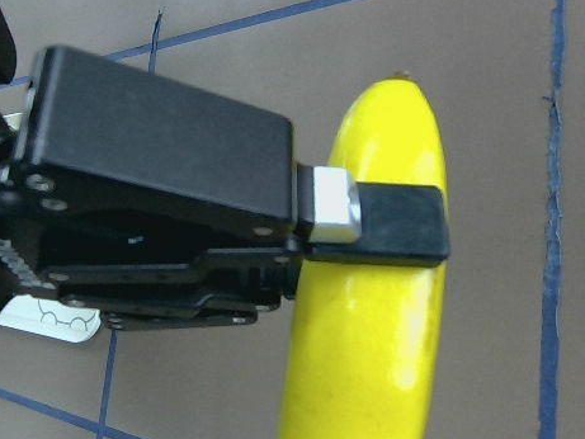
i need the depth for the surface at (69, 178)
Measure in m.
About 0.113 metres.
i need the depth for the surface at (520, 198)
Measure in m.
About 0.383 metres.
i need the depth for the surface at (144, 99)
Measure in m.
About 0.115 metres.
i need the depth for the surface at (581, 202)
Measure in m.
About 0.363 metres.
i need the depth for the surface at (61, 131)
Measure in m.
About 0.112 metres.
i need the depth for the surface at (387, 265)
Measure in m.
About 0.156 metres.
